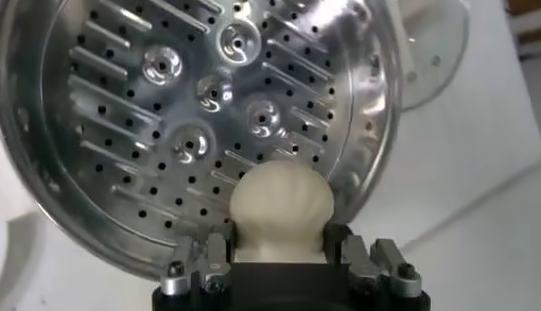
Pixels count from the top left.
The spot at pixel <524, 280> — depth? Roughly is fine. Approx. 17 inches
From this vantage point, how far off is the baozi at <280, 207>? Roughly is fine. Approx. 9 inches
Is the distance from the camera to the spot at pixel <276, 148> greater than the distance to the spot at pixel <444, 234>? No
